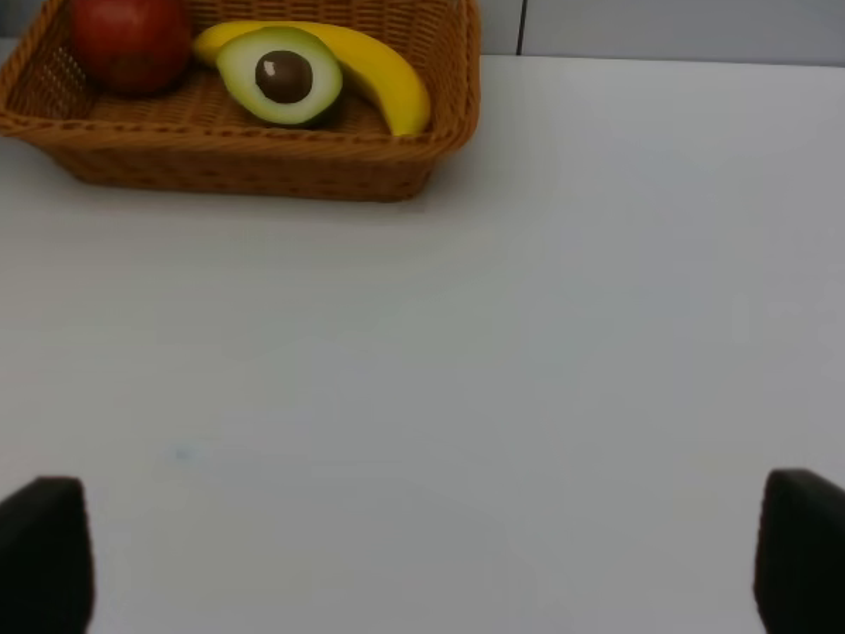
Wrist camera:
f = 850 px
Input: Operator check: the basket located at (184, 140) left or right of TCP?
Output: Left.
Input: The basket located at (184, 140) — depth? Give it in millimetres.
Output: 487mm.
